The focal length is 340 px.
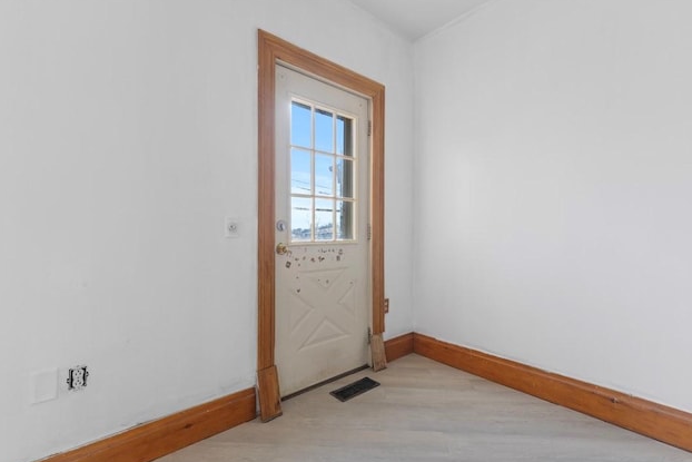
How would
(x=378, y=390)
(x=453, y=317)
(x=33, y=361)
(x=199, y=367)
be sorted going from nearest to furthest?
(x=33, y=361) → (x=199, y=367) → (x=378, y=390) → (x=453, y=317)

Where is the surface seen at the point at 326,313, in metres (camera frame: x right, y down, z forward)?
(-0.14, 0.58, 2.37)

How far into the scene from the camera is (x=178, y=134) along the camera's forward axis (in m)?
1.66

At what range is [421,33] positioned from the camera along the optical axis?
284 cm

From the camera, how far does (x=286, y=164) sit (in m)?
2.15

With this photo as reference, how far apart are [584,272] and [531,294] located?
35 centimetres

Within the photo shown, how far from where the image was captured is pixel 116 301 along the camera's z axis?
4.90ft

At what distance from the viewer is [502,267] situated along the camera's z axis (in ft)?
7.84

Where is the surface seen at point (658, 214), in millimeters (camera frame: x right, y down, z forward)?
(1612, -86, 1752)

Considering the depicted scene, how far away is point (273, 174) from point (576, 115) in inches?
72.8

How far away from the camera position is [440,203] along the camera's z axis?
9.10ft

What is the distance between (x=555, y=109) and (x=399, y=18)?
4.47 ft

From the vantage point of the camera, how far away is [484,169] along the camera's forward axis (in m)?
2.49

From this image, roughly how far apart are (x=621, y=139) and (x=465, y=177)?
95 cm

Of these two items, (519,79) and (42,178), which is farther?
(519,79)

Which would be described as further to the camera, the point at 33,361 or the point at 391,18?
the point at 391,18

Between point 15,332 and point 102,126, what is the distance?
0.88m

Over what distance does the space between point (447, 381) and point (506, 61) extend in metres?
2.27

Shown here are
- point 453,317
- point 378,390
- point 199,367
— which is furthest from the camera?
point 453,317

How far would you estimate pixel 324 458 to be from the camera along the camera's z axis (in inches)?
62.2

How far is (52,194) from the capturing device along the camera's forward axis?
4.41ft

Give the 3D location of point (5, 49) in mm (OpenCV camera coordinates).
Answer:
(-1262, -671, 1247)

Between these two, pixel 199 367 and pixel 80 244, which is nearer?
pixel 80 244
